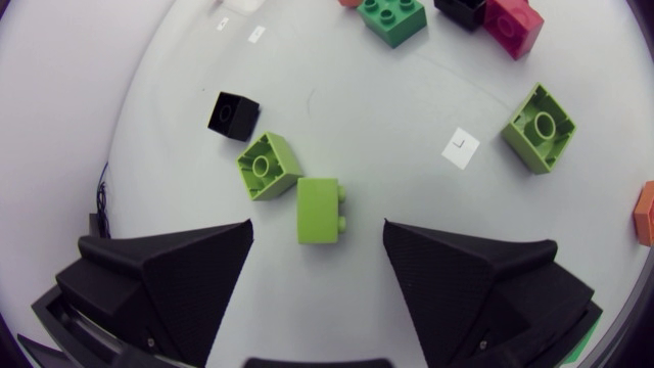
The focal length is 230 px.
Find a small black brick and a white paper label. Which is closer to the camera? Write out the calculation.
Small black brick: at (233, 115), depth ≈ 16.1 cm
White paper label: at (462, 145), depth ≈ 10.5 cm
Compare the depths: 10.5 < 16.1
Closer to the camera: white paper label
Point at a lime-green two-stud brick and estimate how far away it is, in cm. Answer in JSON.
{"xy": [319, 209], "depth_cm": 10.7}
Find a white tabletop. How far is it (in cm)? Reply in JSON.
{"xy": [409, 93], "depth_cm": 12.2}
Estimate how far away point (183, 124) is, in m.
0.236
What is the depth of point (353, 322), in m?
0.121
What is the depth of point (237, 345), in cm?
16.6
